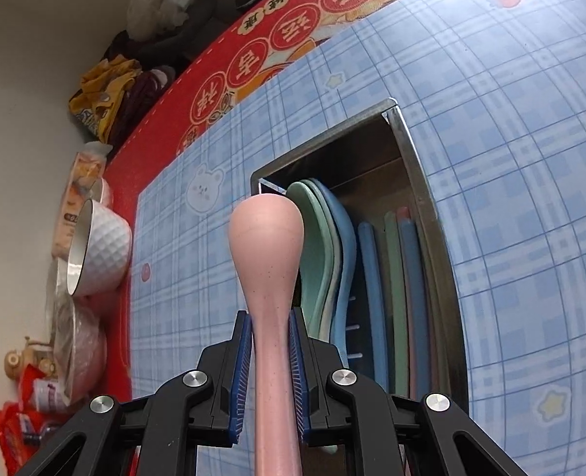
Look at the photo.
Input: Estimate the real-world distance between the spot at pixel (353,309) and the spot at pixel (285,81). (in centimetres) Round it. Number only.
Output: 20
Input: What's the camera depth reading for the spot at pixel (308,185)? (in centimetres) Round it. Number only.
Output: 16
Input: what is distance of the spot at pixel (485,438) to the camera
(in centimetres) Round it. Number only.
Output: 5
Input: how far away is the spot at pixel (69,186) from the camera in this shot
(in centimetres) Round it. Number only.
Output: 56
Input: please estimate depth for the spot at pixel (285,81)
(in centimetres) Round it. Number only.
Output: 25
Input: Estimate how far from the lens the spot at pixel (174,55) is. (in centimetres) Round it. Number only.
Output: 74
Input: Hey, which is nearer the camera, the spot at pixel (353,309) or the spot at pixel (137,198)?
Output: spot at pixel (353,309)
Input: Kindly provide the distance between the spot at pixel (485,438) and the spot at pixel (137,198). (in centimetres) Round it. Number only.
Output: 48
